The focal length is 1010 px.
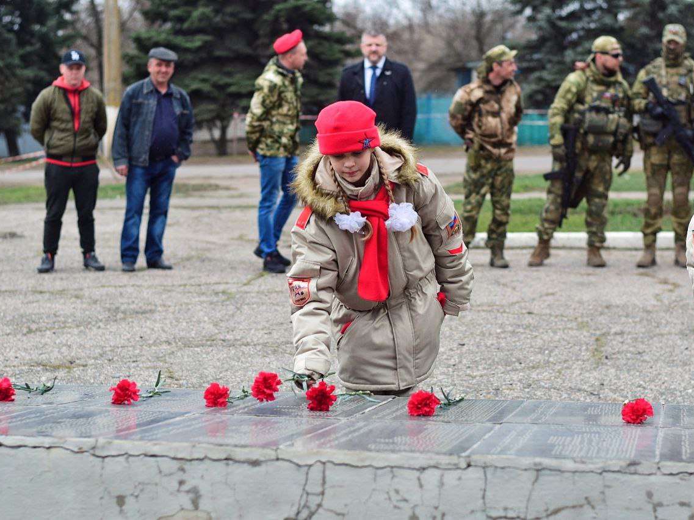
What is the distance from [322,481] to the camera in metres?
2.77

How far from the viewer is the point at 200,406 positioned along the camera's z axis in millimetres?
3554

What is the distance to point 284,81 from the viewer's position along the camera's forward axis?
887cm

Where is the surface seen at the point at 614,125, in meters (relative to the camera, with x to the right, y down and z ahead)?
(2.41, -1.21, 9.03)

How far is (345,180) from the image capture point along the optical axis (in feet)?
12.5

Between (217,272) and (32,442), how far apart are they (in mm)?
6276

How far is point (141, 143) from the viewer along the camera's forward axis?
908 cm

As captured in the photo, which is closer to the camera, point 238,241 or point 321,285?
point 321,285

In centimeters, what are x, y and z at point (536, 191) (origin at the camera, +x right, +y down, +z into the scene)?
(319, -116, 1697)

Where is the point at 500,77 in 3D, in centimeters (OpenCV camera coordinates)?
(139, -166, 913)

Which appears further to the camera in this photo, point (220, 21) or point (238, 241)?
point (220, 21)

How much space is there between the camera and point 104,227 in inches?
509

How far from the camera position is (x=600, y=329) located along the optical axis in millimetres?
6684

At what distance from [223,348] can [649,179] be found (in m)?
4.91

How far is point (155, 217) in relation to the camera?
936 centimetres

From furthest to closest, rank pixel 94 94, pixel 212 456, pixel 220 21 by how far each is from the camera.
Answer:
pixel 220 21 → pixel 94 94 → pixel 212 456

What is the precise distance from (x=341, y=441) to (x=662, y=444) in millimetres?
897

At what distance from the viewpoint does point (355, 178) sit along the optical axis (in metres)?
3.77

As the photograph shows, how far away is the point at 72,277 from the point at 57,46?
29398 millimetres

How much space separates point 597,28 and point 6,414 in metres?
33.6

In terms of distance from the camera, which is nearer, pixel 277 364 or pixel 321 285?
pixel 321 285

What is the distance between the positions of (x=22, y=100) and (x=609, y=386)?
32.5m

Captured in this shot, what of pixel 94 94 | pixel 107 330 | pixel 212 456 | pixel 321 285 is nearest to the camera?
pixel 212 456
